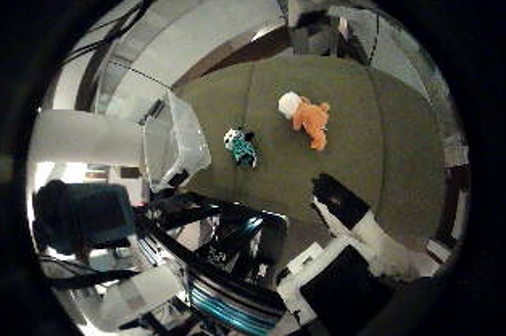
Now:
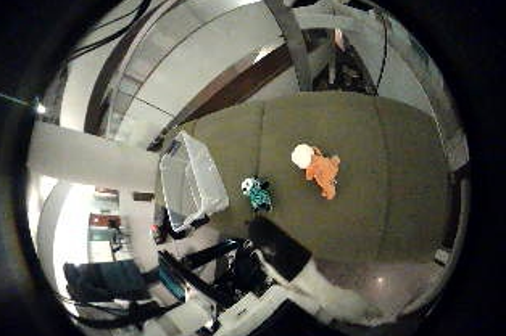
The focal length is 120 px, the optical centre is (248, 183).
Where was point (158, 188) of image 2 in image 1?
[142, 159]
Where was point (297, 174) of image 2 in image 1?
[284, 126]
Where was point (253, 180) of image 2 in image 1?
[237, 132]
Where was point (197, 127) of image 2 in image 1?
[185, 90]
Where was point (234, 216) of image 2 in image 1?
[216, 175]
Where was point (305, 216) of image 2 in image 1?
[292, 171]
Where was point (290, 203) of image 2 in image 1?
[277, 157]
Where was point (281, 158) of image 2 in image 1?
[268, 112]
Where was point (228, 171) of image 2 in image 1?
[212, 130]
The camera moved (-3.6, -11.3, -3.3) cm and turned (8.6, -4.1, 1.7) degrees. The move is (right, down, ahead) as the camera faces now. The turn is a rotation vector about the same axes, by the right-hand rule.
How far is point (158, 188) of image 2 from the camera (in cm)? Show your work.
Match in image 1: (142, 159)
Lens distortion: too large to triangulate
Depth by eye ≈ 104.5 cm
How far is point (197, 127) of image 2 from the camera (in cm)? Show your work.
Match in image 1: (185, 90)
Lens distortion: too large to triangulate
Depth by eye ≈ 79.4 cm
